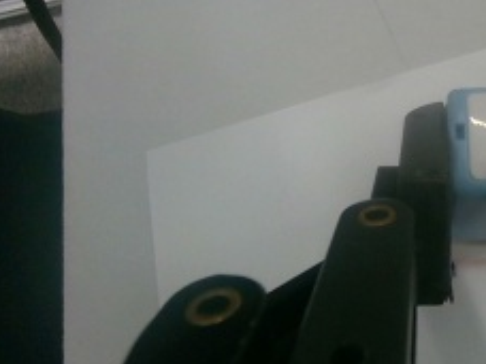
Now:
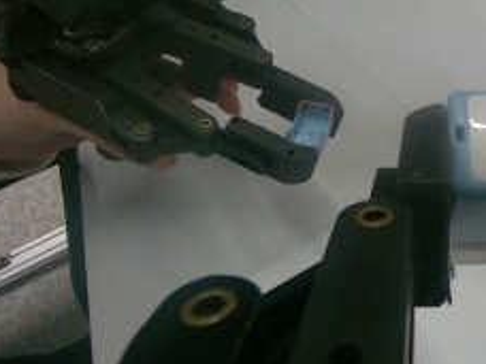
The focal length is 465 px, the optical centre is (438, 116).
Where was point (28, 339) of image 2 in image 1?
[35, 77]
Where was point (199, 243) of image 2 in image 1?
[229, 29]
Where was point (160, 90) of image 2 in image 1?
out of view
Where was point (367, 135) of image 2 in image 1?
out of view
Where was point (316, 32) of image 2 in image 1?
out of view
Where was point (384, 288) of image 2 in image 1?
on the gripper
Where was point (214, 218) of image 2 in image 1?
out of view
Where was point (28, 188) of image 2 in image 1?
out of view
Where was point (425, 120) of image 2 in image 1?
on the gripper
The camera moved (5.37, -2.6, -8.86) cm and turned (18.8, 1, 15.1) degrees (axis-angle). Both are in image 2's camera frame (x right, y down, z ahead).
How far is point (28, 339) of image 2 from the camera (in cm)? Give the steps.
In image 1: (35, 77)
Lens distortion: too large to triangulate
Estimated depth ~ 97.2 cm
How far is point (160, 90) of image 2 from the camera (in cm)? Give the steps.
In image 1: out of view, so can't triangulate
Estimated depth ~ 18.8 cm
